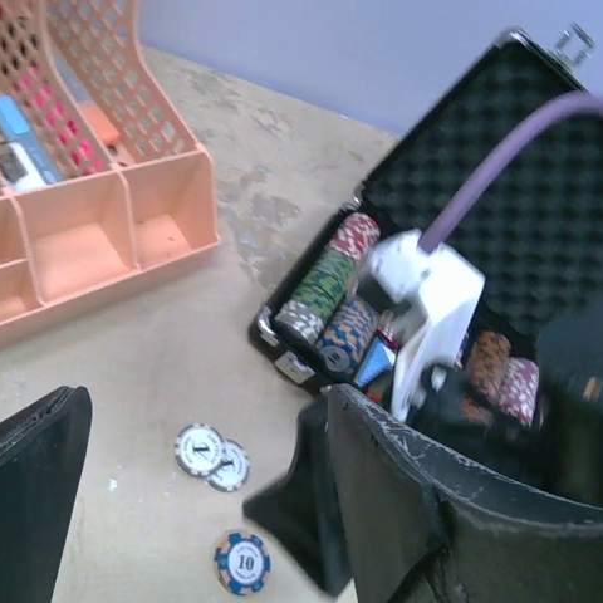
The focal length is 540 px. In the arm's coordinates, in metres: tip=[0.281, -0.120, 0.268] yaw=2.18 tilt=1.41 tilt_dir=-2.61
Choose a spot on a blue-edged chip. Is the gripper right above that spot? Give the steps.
Blue-edged chip: at (240, 558)
Spot straight below the gripper: (52, 537)
Offset right in the picture ≈ 0.130 m
Offset up in the picture ≈ -0.006 m
Picture right, in the arm's axes = (cos(yaw), sin(yaw)) = (cos(2.18), sin(2.18)) = (-0.572, 0.820)
Picture up, in the arm's axes = (-sin(yaw), cos(yaw)) = (-0.820, -0.572)
Move = offset right * picture right + offset up * picture up = 0.130 * (-0.572, 0.820) + (-0.006) * (-0.820, -0.572) = (-0.069, 0.110) m
New position = tip + move = (0.281, -0.120) + (-0.069, 0.110) = (0.212, -0.010) m
Length of the move = sqrt((-0.069)^2 + 0.110^2) = 0.130 m
Lined up (within 0.02 m)? 0.130 >= 0.02, so no
